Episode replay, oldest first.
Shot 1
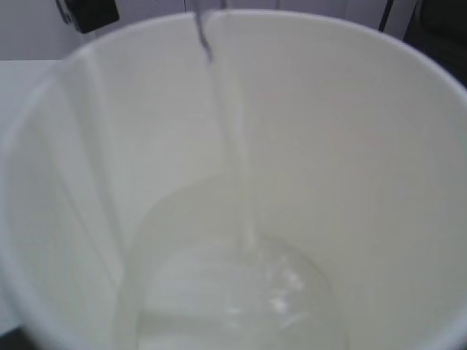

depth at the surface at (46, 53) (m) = 0.553
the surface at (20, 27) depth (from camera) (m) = 0.527
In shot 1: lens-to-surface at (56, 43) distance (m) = 0.544
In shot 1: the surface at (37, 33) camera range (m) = 0.534
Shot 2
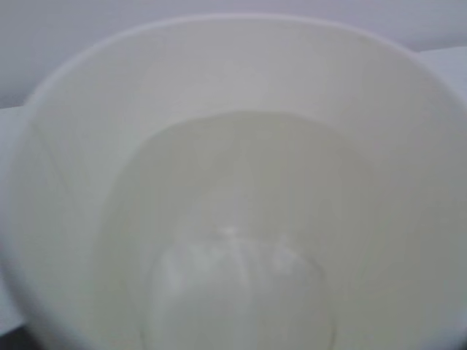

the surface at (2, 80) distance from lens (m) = 0.311
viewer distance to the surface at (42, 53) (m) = 0.305
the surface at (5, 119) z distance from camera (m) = 0.292
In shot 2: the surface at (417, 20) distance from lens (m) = 0.381
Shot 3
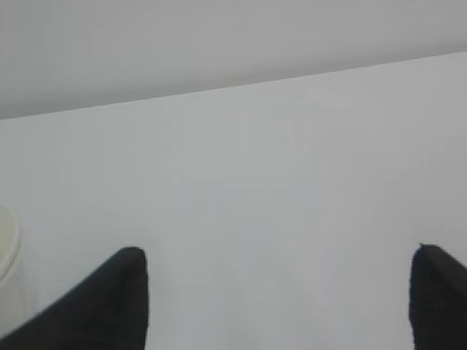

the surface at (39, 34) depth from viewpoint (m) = 0.413
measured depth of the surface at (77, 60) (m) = 0.437
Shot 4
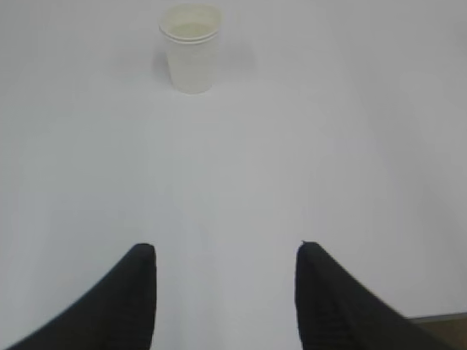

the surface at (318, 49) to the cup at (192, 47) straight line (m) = 0.216
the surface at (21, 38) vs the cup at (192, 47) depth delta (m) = 0.115
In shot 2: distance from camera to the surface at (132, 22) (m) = 0.306
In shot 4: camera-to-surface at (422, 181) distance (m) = 0.446
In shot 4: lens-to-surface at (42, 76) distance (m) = 0.521
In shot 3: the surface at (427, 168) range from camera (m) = 0.360
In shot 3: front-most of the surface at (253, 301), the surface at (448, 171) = surface at (253, 301)
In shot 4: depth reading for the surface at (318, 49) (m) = 0.585
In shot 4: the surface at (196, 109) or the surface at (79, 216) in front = surface at (79, 216)
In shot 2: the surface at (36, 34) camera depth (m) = 0.292
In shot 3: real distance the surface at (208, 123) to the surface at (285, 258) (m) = 0.164
